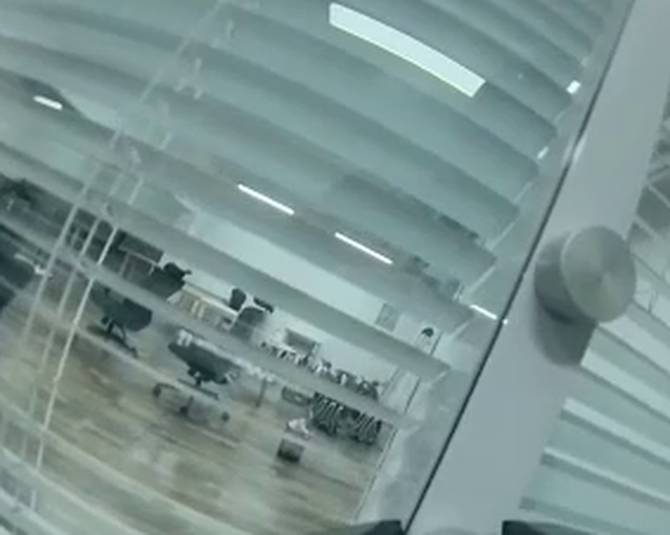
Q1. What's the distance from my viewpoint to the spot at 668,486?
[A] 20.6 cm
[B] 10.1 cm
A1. B

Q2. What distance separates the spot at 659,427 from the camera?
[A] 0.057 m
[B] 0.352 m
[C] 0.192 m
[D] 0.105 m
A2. D

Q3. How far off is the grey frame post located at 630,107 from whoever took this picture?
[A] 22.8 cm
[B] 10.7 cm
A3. B

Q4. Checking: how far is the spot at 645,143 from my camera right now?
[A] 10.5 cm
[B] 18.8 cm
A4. A

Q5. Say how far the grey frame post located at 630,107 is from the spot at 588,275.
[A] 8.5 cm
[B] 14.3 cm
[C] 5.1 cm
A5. A

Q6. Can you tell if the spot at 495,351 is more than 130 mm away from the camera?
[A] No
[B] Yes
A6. A

